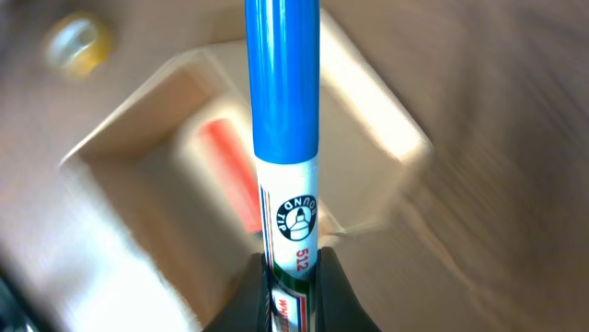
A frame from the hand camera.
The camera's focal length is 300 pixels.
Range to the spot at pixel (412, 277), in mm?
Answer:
326 mm
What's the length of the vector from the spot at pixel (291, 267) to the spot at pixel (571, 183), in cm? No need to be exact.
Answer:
39 cm
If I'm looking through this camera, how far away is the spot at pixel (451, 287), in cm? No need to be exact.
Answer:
32 cm
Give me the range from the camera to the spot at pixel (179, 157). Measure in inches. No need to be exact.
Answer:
14 in
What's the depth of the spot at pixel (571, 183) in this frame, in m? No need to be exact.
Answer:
0.32 m
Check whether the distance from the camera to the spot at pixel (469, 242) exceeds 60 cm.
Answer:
No
